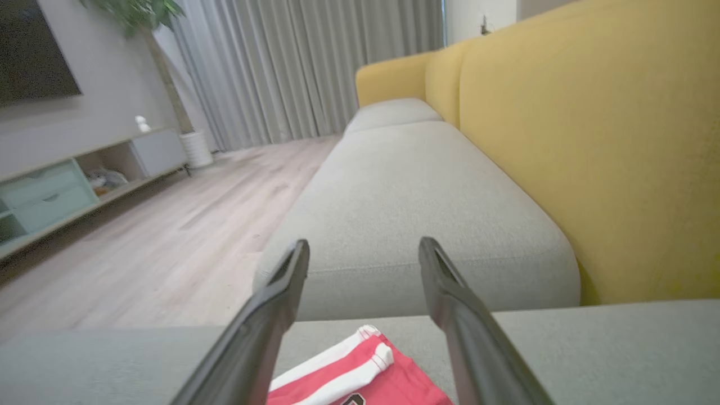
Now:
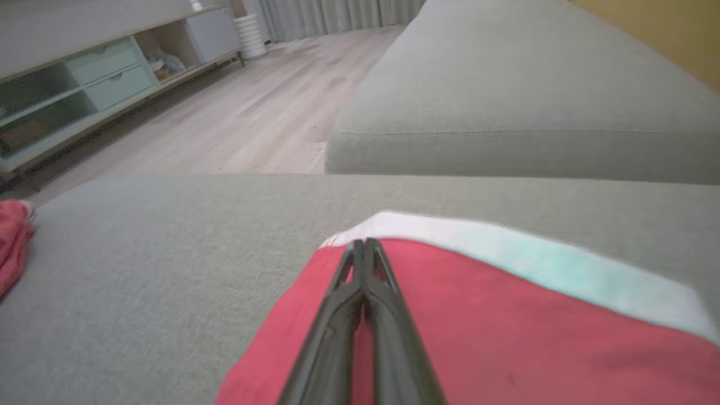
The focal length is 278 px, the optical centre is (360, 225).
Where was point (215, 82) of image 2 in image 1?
[159, 193]
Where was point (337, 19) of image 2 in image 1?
[280, 132]
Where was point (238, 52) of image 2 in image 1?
[185, 164]
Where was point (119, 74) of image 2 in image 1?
[55, 195]
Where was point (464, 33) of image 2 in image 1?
[368, 169]
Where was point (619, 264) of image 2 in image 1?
out of view
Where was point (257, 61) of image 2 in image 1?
[204, 170]
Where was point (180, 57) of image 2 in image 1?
[123, 173]
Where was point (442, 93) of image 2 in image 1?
[344, 234]
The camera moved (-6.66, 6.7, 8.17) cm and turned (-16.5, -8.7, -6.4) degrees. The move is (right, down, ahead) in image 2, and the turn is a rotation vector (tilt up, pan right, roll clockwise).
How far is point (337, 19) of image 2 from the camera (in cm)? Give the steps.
In image 1: (280, 132)
Lens distortion: small
Without the rotation = (280, 132) rotated by (16.5, 8.7, 6.4) degrees = (332, 28)
Parallax in y = 28 - 19 = 9 px, too small to triangulate
Depth ≈ 296.1 cm
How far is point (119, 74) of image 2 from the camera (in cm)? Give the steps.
In image 1: (55, 195)
Lens distortion: too large to triangulate
Depth ≈ 159.1 cm
